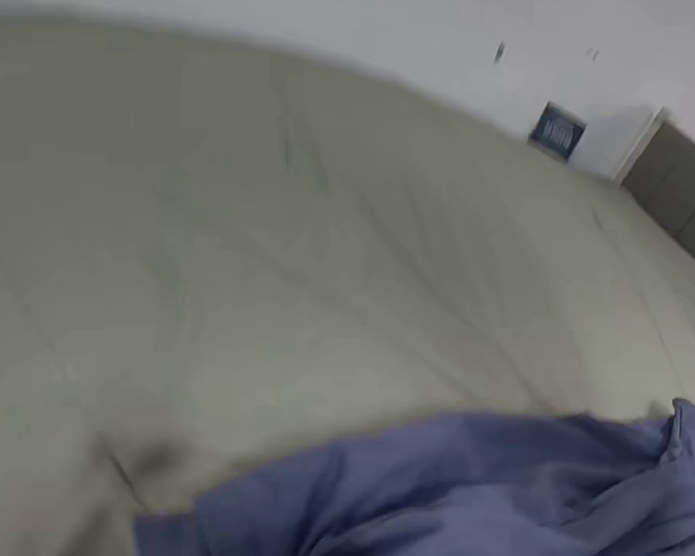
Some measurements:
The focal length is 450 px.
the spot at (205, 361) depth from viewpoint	0.273 metres
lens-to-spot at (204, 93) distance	0.604 metres
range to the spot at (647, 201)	1.230 metres
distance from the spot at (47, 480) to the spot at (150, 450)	0.060 metres
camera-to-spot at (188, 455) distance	0.222 metres
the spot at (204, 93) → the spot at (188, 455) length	0.545 metres
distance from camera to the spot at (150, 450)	0.214 metres
